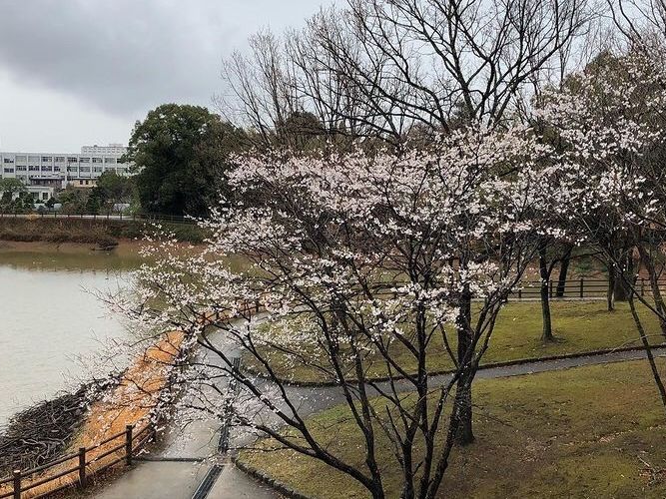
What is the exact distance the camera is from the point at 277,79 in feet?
60.6

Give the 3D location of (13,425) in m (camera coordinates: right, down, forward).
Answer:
(-7.47, 4.12, 13.07)

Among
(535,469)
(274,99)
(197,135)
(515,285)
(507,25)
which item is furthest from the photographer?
(197,135)

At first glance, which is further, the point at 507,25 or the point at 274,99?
the point at 274,99

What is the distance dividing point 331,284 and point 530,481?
4.70 metres

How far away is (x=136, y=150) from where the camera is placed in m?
45.7

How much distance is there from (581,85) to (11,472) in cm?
1467

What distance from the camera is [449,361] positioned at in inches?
631

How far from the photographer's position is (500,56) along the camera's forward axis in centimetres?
1212

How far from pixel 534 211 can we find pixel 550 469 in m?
4.27

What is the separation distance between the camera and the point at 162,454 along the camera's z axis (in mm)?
11610

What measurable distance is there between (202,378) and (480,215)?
5103mm

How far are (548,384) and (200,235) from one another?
33.7m

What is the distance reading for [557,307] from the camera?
23047mm

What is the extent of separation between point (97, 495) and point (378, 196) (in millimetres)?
7211

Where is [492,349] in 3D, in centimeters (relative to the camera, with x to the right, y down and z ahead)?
(481, 302, 1704)

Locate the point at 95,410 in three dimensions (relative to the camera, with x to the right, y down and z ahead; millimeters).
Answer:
(-5967, 4048, 14062)

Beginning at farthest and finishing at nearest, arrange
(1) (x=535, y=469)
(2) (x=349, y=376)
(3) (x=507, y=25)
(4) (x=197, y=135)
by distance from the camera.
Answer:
(4) (x=197, y=135), (2) (x=349, y=376), (3) (x=507, y=25), (1) (x=535, y=469)

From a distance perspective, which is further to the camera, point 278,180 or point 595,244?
point 278,180

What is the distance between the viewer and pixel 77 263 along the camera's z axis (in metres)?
38.7

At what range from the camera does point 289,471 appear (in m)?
10.5

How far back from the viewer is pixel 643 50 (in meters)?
9.32

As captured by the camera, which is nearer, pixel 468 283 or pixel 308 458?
pixel 468 283
